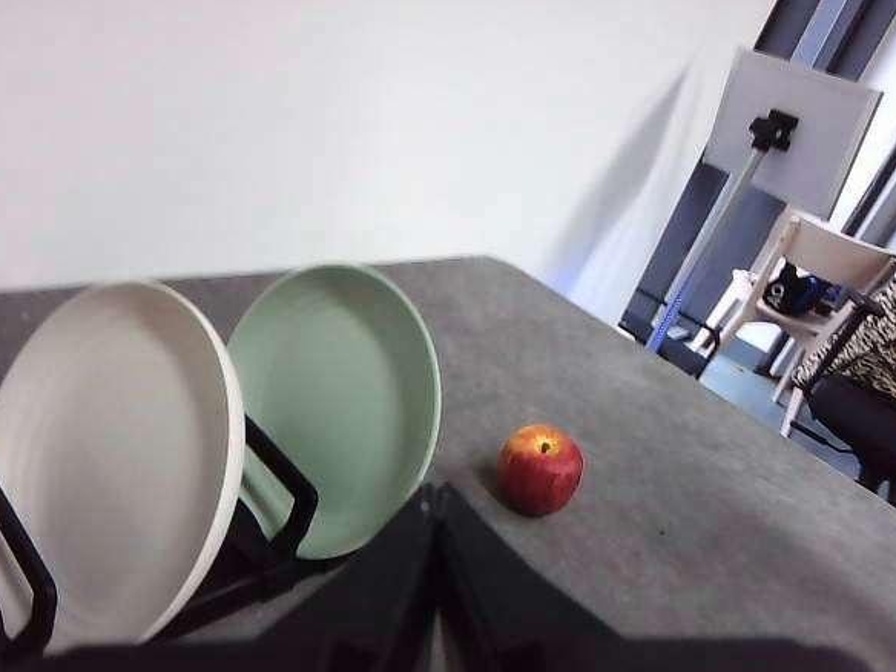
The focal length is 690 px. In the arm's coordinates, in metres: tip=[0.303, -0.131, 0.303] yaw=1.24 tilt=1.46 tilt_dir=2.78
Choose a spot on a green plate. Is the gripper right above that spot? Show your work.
Green plate: pixel (333, 353)
Where the gripper would land: below the picture
Error right in the picture ~ -0.033 m
Error up in the picture ~ 0.345 m
Picture right, in the arm's axes = (cos(yaw), sin(yaw)) = (cos(1.24), sin(1.24)) = (0.325, 0.946)
Picture up, in the arm's axes = (-sin(yaw), cos(yaw)) = (-0.946, 0.325)
Move = error right * picture right + error up * picture up = -0.033 * (0.325, 0.946) + 0.345 * (-0.946, 0.325) = (-0.337, 0.081) m
New position = tip + move = (0.303, -0.131) + (-0.337, 0.081) = (-0.034, -0.050) m
Distance to move = sqrt((-0.337)**2 + 0.081**2) = 0.347 m
Lined up (within 0.02 m)? 0.347 >= 0.02, so no
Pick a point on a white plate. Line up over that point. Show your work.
White plate: pixel (111, 445)
Where the gripper would land: below the picture
Error right in the picture ~ -0.141 m
Error up in the picture ~ 0.243 m
Picture right, in the arm's axes = (cos(yaw), sin(yaw)) = (cos(1.24), sin(1.24)) = (0.325, 0.946)
Picture up, in the arm's axes = (-sin(yaw), cos(yaw)) = (-0.946, 0.325)
Move = error right * picture right + error up * picture up = -0.141 * (0.325, 0.946) + 0.243 * (-0.946, 0.325) = (-0.276, -0.054) m
New position = tip + move = (0.303, -0.131) + (-0.276, -0.054) = (0.027, -0.185) m
Distance to move = sqrt((-0.276)**2 + (-0.054)**2) = 0.281 m
Lined up to begin with (within 0.02 m)? 0.281 >= 0.02, so no
